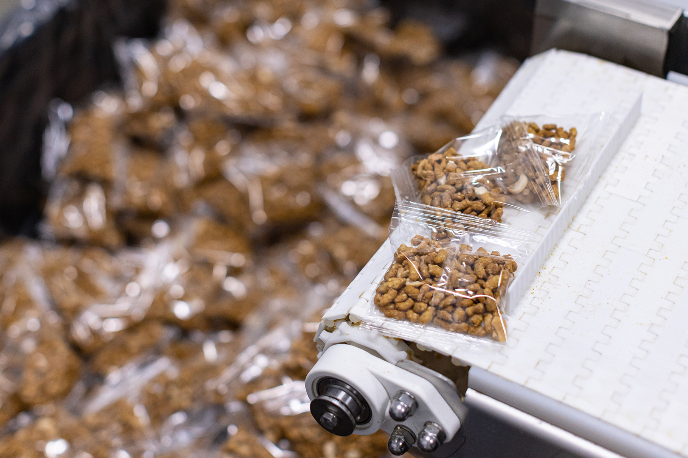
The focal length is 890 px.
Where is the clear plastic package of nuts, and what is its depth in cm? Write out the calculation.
Position in the image: (447, 277)
Endpoints: (380, 329), (510, 227)
Size in the image = sqrt((510 - 380)^2 + (329 - 227)^2) = 165 px
Physical size: about 10.5 cm
Depth = focal length * physical size / size in the image = 890 * 10.5 / 165 = 56.6 cm
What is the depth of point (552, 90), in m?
0.688
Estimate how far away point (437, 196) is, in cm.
59.9
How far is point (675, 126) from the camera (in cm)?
64.5
